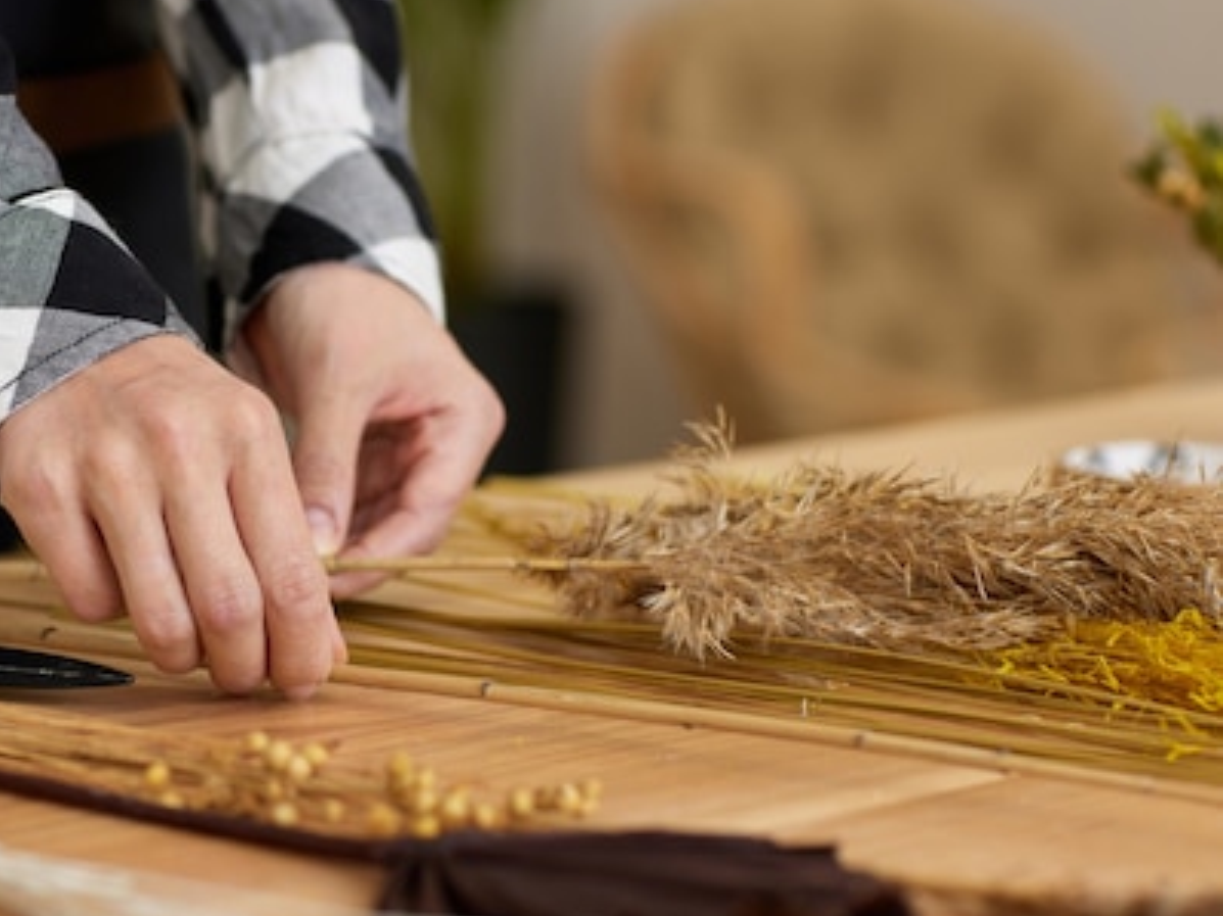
1. Find the distance between the beige armchair and the camera. Answer in m.
It's roughly 3.82 m from the lens.
